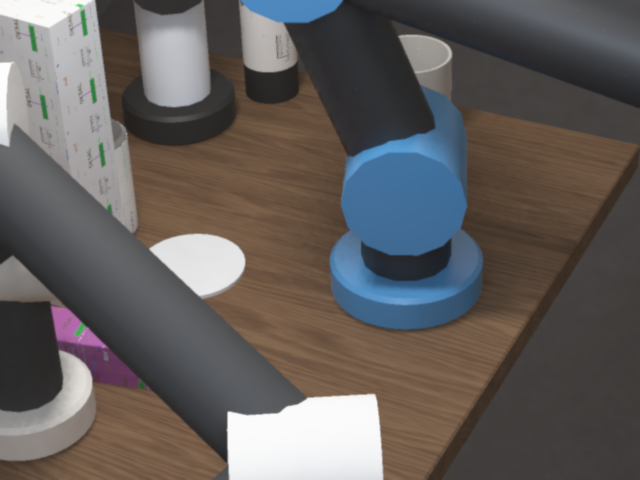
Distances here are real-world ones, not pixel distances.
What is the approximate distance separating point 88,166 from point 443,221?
0.305m

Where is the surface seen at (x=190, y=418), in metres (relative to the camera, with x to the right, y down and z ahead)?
(-0.080, 0.110, 0.937)

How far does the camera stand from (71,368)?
125.5 centimetres

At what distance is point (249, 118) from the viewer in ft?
5.419

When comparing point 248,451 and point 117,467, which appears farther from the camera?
point 117,467

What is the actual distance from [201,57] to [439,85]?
9.95 inches

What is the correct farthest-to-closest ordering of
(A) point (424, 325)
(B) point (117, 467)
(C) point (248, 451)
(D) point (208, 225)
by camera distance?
(D) point (208, 225)
(A) point (424, 325)
(B) point (117, 467)
(C) point (248, 451)

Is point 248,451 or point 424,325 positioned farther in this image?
point 424,325

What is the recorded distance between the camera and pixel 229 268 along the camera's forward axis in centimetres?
141.6

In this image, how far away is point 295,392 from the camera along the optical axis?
938mm

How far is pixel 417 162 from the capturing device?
1247 millimetres

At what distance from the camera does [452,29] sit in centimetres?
114.3

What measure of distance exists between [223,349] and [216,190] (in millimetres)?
612

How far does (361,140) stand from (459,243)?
6.89 inches

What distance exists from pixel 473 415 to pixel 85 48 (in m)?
0.441

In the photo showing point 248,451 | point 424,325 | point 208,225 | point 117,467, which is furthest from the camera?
point 208,225

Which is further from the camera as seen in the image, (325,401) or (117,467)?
(117,467)

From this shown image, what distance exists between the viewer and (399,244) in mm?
1295

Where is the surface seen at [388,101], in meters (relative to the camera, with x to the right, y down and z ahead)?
(0.056, -0.113, 1.241)

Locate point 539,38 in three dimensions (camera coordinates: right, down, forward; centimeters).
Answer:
(16.1, -14.8, 111.3)

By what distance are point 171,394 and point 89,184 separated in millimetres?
405

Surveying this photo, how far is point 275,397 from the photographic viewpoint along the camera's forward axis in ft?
3.036

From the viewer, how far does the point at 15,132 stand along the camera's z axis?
998 mm
